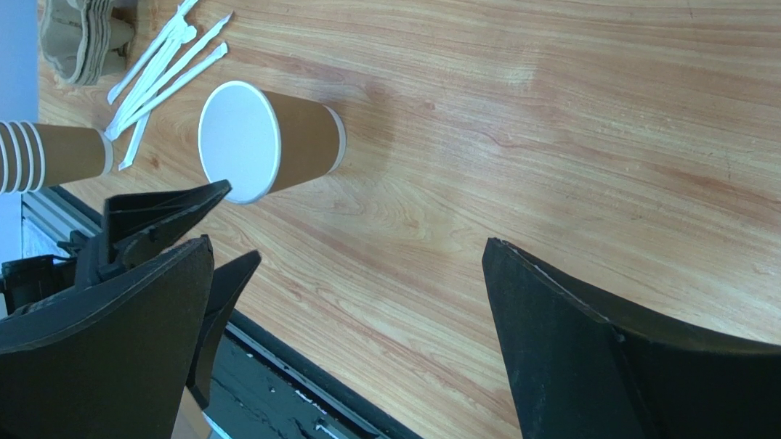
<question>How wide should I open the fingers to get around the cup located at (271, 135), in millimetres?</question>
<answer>Somewhere near 78 millimetres.</answer>
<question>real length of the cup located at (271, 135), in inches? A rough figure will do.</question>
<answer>I'd say 4 inches.</answer>
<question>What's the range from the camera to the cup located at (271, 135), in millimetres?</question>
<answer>313 millimetres from the camera.</answer>
